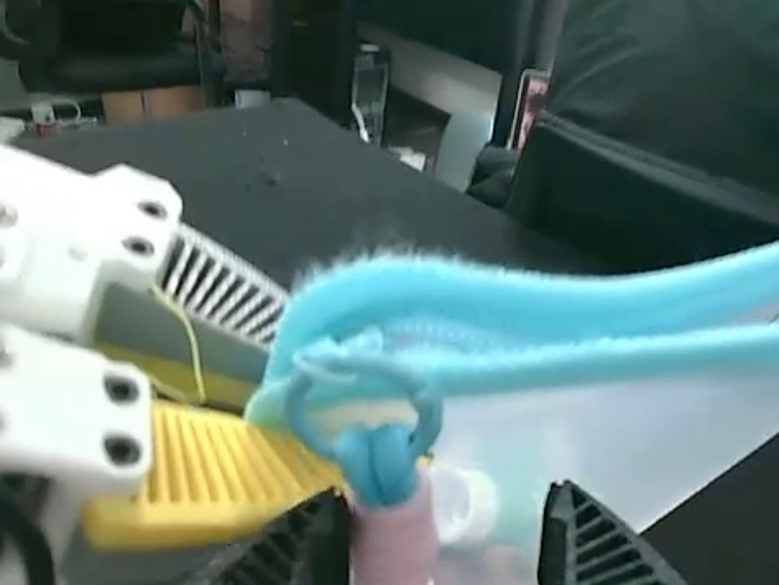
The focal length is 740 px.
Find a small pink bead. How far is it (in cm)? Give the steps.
Pixel: (390, 561)
Edges: (350, 553), (437, 553)
Size in the image = 437 - 350 = 87 px
True size ≈ 1.6 cm
Distance from the camera = focal length · true size / size in the image = 740 · 1.6 / 87 = 13.6 cm
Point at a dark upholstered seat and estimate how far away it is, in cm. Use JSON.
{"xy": [714, 105], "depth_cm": 53.7}
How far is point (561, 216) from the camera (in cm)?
58.2
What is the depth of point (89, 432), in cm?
10.9
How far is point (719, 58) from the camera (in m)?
0.53
